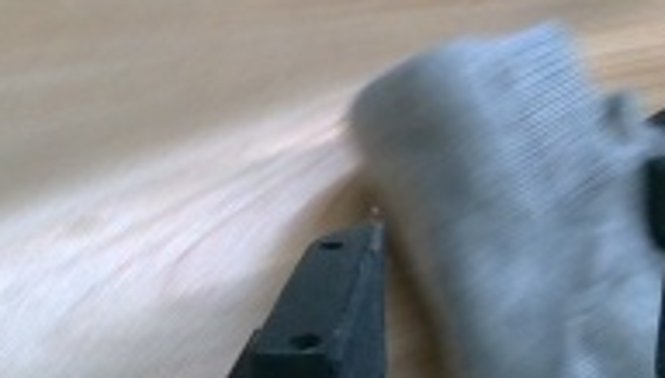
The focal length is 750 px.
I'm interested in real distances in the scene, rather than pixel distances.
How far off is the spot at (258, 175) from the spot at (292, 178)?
roughly 0.6 cm

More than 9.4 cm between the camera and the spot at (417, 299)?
yes

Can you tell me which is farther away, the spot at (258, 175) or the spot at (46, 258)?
the spot at (258, 175)

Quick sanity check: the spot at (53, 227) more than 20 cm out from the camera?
no

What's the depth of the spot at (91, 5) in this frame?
roughly 14.2 cm

